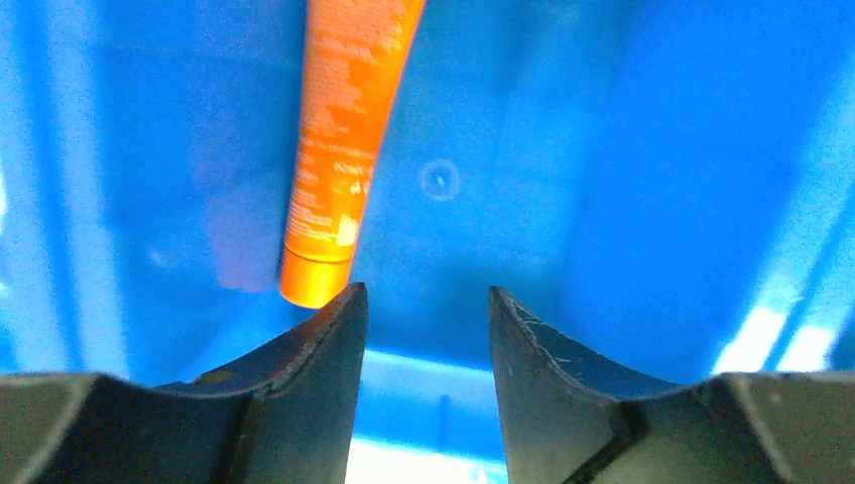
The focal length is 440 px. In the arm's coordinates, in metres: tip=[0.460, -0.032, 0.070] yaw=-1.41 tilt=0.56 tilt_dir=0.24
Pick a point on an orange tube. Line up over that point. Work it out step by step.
Orange tube: at (360, 30)
Spot straight below the gripper: (433, 247)
Offset right in the picture ≈ -0.023 m
Offset up in the picture ≈ 0.088 m
Picture right, in the arm's axes = (cos(yaw), sin(yaw)) = (cos(-1.41), sin(-1.41)) = (0.160, -0.987)
Picture up, in the arm's axes = (-sin(yaw), cos(yaw)) = (0.987, 0.160)
Move = offset right × picture right + offset up × picture up = -0.023 × (0.160, -0.987) + 0.088 × (0.987, 0.160) = (0.083, 0.037) m
Goal = tip + move = (0.460, -0.032) + (0.083, 0.037) = (0.543, 0.005) m
Length of the move = √(0.083² + 0.037²) = 0.091 m
Lined up already (within 0.02 m)? 0.091 ≥ 0.02, so no
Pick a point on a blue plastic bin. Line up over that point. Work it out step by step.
Blue plastic bin: at (615, 165)
Spot straight below the gripper: (433, 247)
Offset right in the picture ≈ 0.075 m
Offset up in the picture ≈ 0.039 m
Picture right, in the arm's axes = (cos(yaw), sin(yaw)) = (cos(-1.41), sin(-1.41)) = (0.160, -0.987)
Picture up, in the arm's axes = (-sin(yaw), cos(yaw)) = (0.987, 0.160)
Move = offset right × picture right + offset up × picture up = 0.075 × (0.160, -0.987) + 0.039 × (0.987, 0.160) = (0.050, -0.068) m
Goal = tip + move = (0.460, -0.032) + (0.050, -0.068) = (0.510, -0.100) m
Length of the move = √(0.050² + (-0.068)²) = 0.084 m
Lined up already (within 0.02 m)? 0.084 ≥ 0.02, so no
